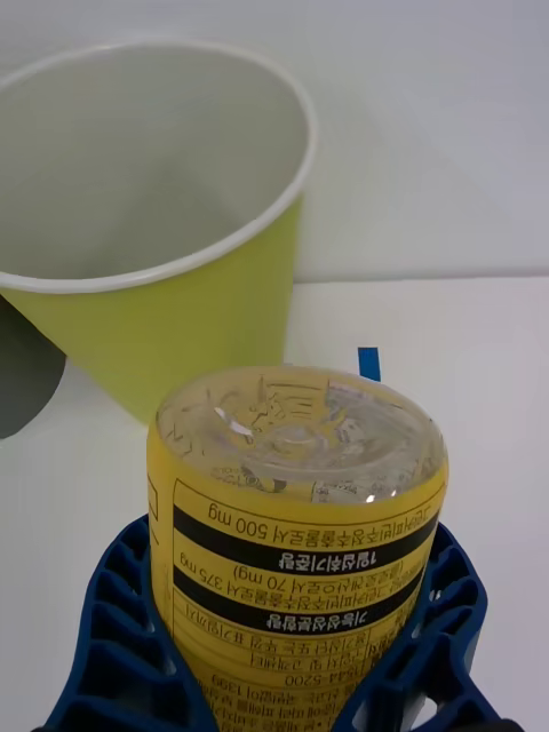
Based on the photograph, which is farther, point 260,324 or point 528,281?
point 528,281

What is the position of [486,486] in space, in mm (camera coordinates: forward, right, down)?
(359, 174, 94)

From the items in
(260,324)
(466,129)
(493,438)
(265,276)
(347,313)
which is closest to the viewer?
(265,276)

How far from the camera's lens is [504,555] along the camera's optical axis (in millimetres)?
332

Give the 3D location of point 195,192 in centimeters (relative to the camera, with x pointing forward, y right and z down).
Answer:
(35.1, -5.8, -13.8)

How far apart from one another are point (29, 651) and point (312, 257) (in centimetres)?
39.6

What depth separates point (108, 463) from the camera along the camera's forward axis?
380 millimetres

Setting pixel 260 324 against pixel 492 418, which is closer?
pixel 260 324

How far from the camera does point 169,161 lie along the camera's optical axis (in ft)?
1.087

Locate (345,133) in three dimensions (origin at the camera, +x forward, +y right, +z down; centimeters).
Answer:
(33.2, 5.7, -17.6)

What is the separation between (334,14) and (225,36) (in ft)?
0.221

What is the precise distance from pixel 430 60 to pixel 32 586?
1.513 feet

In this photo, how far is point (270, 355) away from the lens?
323 mm

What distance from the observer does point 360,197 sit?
38.2 centimetres

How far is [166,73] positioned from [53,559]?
355 millimetres

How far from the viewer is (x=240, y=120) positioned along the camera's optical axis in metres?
0.292

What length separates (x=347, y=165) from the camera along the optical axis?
1.167 feet

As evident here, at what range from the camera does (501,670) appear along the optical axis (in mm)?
295

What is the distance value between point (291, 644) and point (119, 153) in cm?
33.3

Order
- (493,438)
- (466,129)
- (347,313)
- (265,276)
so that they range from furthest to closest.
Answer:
(347,313), (493,438), (466,129), (265,276)

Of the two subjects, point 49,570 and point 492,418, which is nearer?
point 49,570

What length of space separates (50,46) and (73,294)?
0.210 m

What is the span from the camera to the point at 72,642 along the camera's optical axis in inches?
12.27
